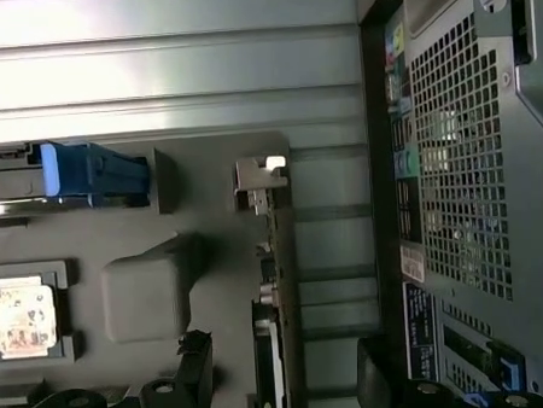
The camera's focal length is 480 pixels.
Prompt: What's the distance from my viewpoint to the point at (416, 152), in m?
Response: ~0.260 m

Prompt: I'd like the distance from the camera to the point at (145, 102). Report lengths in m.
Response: ~0.308 m

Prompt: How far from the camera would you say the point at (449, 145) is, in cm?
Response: ~21.7 cm

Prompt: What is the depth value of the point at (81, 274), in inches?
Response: ~11.9 in

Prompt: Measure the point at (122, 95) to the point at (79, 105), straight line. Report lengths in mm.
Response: ~29 mm

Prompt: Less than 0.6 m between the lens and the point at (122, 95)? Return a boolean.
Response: true

